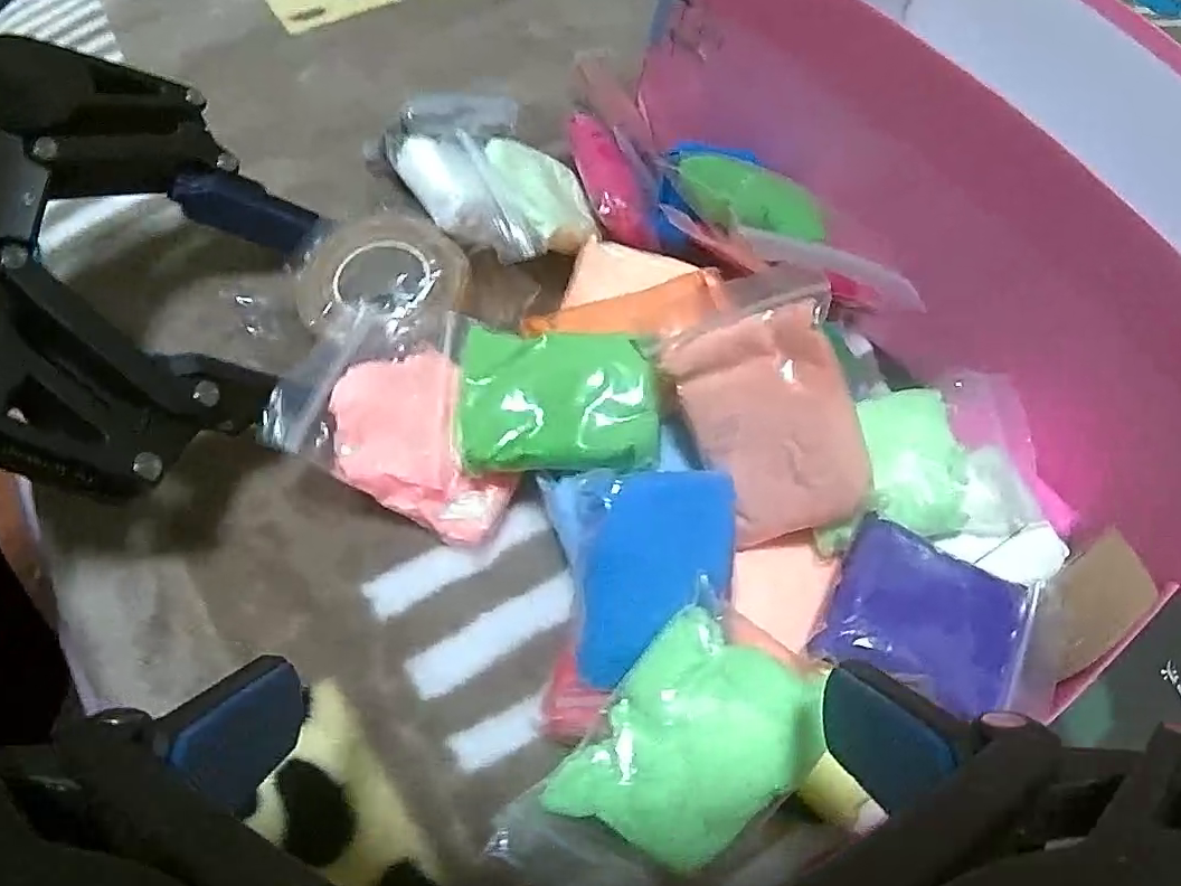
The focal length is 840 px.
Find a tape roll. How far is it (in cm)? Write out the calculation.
Pixel: (395, 266)
Opposite edges: (296, 279), (465, 255)
Size in the image = sqrt((465 - 296)**2 + (279 - 255)**2) = 171 px
Actual size ~ 5.1 cm
Distance from the camera = focal length * actual size / size in the image = 840 * 5.1 / 171 = 25.1 cm
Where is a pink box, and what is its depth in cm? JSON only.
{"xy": [1104, 236], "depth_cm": 18.4}
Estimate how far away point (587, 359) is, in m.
0.210
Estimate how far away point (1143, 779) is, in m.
0.066
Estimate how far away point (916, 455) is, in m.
0.209
